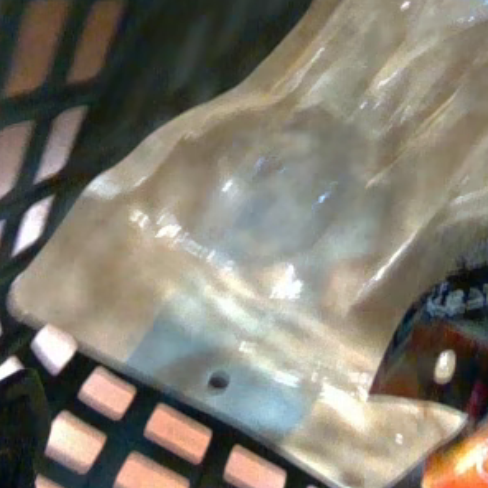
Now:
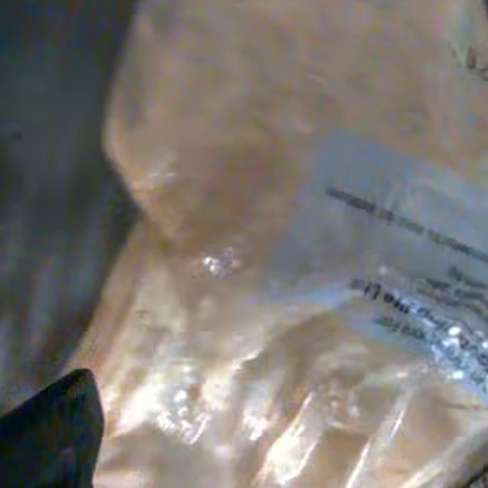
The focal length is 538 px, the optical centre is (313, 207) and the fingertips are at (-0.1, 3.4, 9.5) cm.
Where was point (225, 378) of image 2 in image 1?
[394, 70]
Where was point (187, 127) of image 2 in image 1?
out of view
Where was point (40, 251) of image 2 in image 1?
out of view
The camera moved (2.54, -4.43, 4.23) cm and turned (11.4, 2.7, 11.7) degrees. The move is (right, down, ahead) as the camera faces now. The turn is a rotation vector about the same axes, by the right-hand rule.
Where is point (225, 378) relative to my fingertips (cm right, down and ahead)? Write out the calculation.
In image 1: (394, 70)
Lens distortion: small
Corrected for the turn = (394, 70) rotated by (-11.4, -2.7, -11.7) degrees = (349, 169)
Parallax in y = 169 - 378 = -209 px
Pixels from centre = 169 - 207 = -38 px
Depth = (focal length * move down - pixels from centre * move ahead) / parallax = (538 * (-4.43) - (-38) * 4.23) / (-209) = (-2383.34 - (-160.74)) / (-209) = -2222.6 / (-209) = 10.6 cm
Right of the camera = (x - centre x) * depth / focal length = (225 - 313) * 10.6 / 538 = -1.7 cm
Down from the camera = (y - centre y) * depth / focal length = (378 - 207) * 10.6 / 538 = 3.4 cm
From the fingertips = (right, down, depth) - fingertips = (-1.7, 3.4, 10.6) - (-0.1, 3.4, 9.5) = (-1.6, 0.0, 1.1) cm
Between the fingers? maybe
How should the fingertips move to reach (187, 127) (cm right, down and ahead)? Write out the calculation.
In image 1: out of view, so can't triangulate
Depth by eye ~ 11.4 cm
Right of the camera = (x - centre x) * depth / focal length = (187 - 313) * 11.4 / 538 = -2.7 cm
Down from the camera = (y - centre y) * depth / focal length = (127 - 207) * 11.4 / 538 = -1.7 cm
From the fingertips = (right, down, depth) - fingertips = (-2.7, -1.7, 11.4) - (-0.1, 3.4, 9.5) = (-2.6, -5.1, 1.9) cm
Between the fingers? no
